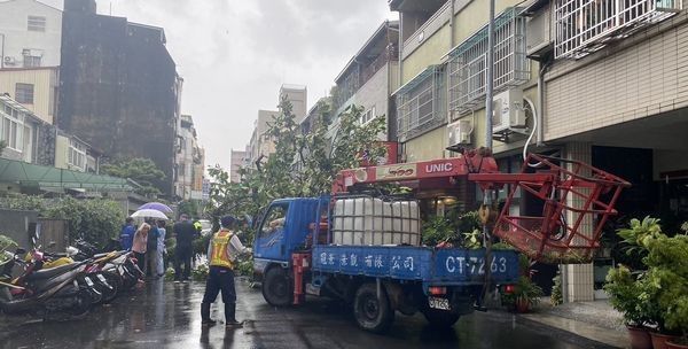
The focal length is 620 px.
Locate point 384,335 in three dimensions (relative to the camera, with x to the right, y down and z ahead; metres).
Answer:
(0.61, 2.40, 9.17)

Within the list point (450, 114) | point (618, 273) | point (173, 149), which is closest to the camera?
point (618, 273)

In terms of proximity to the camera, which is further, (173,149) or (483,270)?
(173,149)

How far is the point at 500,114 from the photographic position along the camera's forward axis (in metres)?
13.2

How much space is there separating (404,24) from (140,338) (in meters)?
16.2

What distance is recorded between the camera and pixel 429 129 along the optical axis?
18.4 metres

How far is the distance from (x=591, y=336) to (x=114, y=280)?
8.98 m

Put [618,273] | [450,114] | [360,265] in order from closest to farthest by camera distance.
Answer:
1. [618,273]
2. [360,265]
3. [450,114]

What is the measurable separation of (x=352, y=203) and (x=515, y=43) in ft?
17.7

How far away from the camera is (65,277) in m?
10.3

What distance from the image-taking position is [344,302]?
11.7 meters

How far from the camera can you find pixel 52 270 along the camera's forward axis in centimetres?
1036

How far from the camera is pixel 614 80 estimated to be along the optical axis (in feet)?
34.0

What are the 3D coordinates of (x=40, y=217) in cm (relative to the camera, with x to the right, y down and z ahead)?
(-774, 110, 1570)

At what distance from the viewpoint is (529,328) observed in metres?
10.3

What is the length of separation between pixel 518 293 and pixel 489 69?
4.50m

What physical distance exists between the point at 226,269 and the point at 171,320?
146 cm

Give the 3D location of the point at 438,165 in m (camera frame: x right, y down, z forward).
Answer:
(1.47, -0.13, 9.53)

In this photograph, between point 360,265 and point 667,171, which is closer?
point 360,265

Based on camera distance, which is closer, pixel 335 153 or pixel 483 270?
pixel 483 270

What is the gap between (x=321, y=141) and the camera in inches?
659

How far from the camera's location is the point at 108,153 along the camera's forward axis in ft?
158

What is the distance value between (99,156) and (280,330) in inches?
1455
